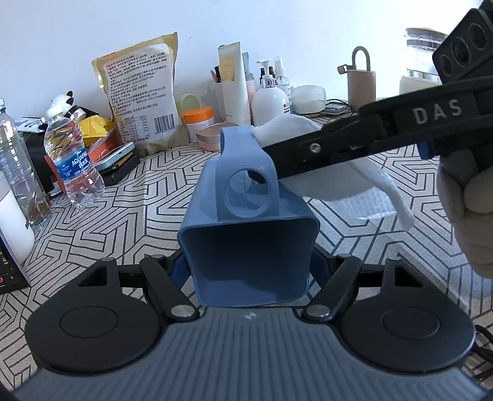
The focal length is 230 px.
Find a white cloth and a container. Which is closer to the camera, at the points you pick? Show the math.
White cloth: pixel (356, 187), depth ≈ 10.2 cm
Container: pixel (197, 118), depth ≈ 42.2 cm
Comparison: 10.2 < 42.2
Closer: white cloth
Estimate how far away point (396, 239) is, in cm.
16.6
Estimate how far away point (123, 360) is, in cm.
3.8
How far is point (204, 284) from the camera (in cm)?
11.5
